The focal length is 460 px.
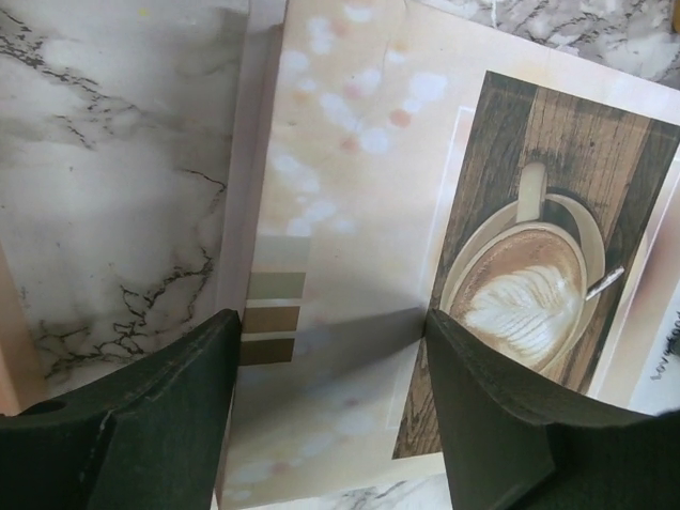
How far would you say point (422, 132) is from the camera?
4.93 inches

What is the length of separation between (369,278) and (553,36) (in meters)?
0.172

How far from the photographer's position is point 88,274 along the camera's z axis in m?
0.147

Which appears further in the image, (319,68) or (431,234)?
(431,234)

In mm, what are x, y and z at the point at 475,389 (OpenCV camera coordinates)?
(27, 27, 91)

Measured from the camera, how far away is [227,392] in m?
0.129

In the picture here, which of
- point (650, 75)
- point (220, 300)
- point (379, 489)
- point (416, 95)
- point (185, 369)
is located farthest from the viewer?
point (650, 75)

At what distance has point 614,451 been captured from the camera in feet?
0.152

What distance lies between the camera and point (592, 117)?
147 millimetres

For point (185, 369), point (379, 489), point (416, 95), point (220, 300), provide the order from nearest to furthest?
point (185, 369), point (416, 95), point (220, 300), point (379, 489)

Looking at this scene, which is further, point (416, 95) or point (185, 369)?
point (416, 95)

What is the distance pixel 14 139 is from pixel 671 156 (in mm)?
215

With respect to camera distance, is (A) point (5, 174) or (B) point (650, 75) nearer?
(A) point (5, 174)

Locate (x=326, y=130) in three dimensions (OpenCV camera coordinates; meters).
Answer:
(-0.003, -0.031, 0.115)

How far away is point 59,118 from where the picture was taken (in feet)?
0.437

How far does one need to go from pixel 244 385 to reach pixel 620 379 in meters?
0.167

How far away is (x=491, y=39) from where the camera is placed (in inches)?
4.98

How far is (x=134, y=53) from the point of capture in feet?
0.453

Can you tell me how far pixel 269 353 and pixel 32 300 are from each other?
0.076 meters

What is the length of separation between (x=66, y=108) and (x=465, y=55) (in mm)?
113

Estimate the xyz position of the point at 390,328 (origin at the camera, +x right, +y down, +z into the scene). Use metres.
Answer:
(0.016, 0.023, 0.141)

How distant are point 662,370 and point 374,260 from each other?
166mm

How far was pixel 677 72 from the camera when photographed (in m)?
0.282
